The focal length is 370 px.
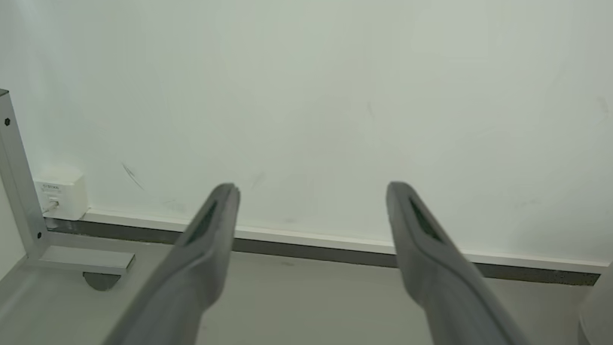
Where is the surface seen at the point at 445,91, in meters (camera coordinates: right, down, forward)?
(0.249, -0.145, 0.652)

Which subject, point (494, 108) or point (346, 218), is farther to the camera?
point (346, 218)

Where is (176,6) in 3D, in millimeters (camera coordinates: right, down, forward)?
(-215, -276, 597)

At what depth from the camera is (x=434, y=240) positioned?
8.5 centimetres

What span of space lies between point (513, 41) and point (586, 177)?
33.6 cm

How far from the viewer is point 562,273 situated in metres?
0.841

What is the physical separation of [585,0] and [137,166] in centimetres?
85.7

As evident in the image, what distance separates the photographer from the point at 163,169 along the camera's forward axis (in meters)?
0.742

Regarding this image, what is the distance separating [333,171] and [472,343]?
672 millimetres

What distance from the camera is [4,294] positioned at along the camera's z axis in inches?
25.32

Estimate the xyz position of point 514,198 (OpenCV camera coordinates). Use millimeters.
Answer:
(431, 54, 755)

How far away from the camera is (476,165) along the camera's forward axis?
2.367 feet

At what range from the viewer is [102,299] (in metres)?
0.684

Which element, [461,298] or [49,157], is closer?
[461,298]

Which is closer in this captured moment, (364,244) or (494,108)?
(494,108)

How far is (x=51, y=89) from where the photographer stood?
668 mm

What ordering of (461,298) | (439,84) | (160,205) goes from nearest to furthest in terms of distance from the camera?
(461,298) < (439,84) < (160,205)

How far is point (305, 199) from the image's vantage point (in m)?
0.770

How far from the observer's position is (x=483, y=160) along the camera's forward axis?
2.345ft

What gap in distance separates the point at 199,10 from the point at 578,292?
100.5cm

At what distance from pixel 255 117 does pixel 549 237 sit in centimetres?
68.8

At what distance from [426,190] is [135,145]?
1.935 feet

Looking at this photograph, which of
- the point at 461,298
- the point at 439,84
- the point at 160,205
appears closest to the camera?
the point at 461,298
